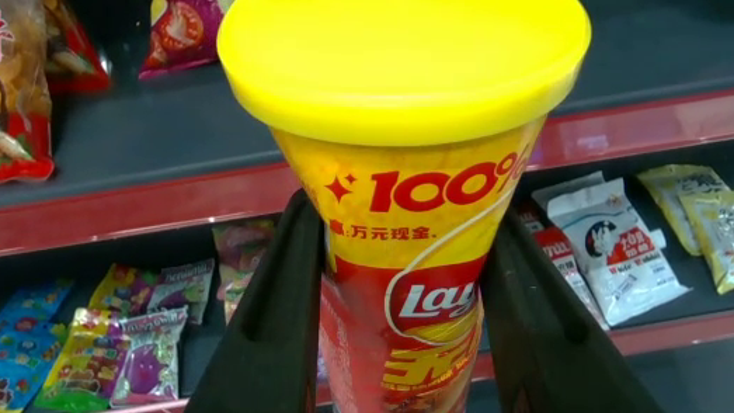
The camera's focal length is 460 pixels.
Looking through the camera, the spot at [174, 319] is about 0.713 metres away.
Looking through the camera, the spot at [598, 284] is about 0.691 metres away.
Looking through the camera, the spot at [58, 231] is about 0.369 metres away.
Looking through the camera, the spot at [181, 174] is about 0.359 metres away.
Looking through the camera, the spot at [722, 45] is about 0.391 metres away.
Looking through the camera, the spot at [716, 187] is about 0.802 metres away.
